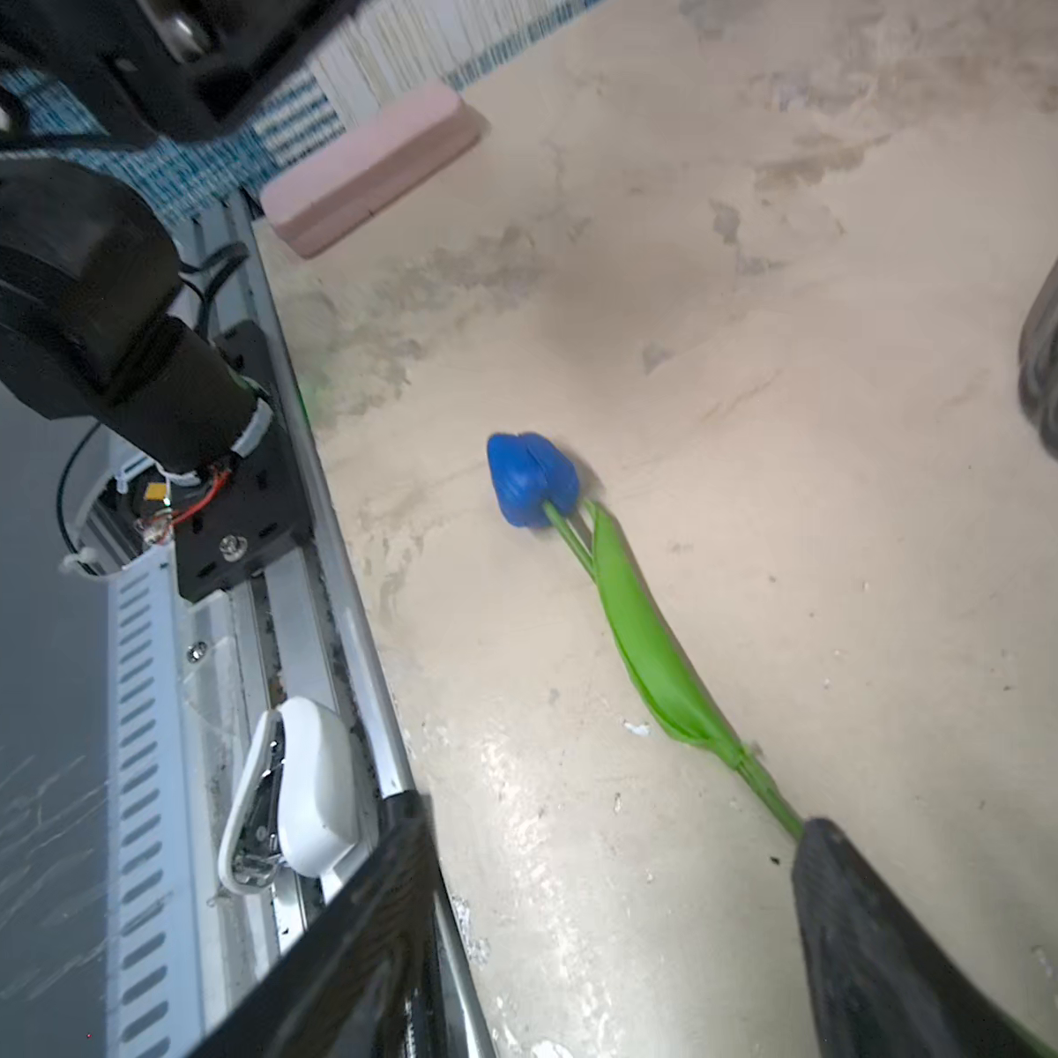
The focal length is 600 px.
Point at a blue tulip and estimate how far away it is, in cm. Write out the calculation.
Position in the image: (537, 479)
Endpoints: (532, 433), (535, 526)
Span in pixels = √((535 − 532)² + (526 − 433)²) = 93 px
Actual span ≈ 3.7 cm
Distance from the camera = focal length × actual span ÷ span in pixels = 600 × 3.7 ÷ 93 = 23.9 cm
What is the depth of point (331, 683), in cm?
25.6
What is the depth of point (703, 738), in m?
0.197
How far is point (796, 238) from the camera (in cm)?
30.3
